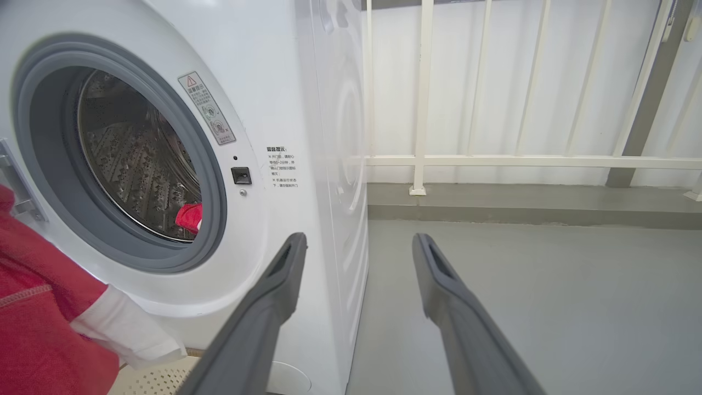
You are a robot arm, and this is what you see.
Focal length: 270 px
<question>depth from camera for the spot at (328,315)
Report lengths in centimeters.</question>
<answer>39.0 cm</answer>
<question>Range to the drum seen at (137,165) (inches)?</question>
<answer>25.3 in</answer>
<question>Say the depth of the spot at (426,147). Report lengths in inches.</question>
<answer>50.1 in</answer>
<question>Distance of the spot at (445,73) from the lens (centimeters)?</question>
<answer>112.8 cm</answer>
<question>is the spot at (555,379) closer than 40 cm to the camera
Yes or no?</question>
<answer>No</answer>
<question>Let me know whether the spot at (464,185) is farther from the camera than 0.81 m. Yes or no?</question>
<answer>Yes</answer>
